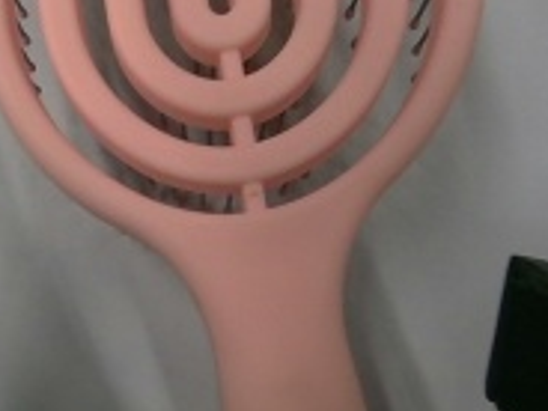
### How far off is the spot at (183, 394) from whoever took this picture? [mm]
115

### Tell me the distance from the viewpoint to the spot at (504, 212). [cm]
13.3

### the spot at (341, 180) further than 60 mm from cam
Yes.

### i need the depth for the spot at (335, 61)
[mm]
131

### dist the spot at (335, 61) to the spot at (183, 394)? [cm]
7.0

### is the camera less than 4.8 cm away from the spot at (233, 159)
No.

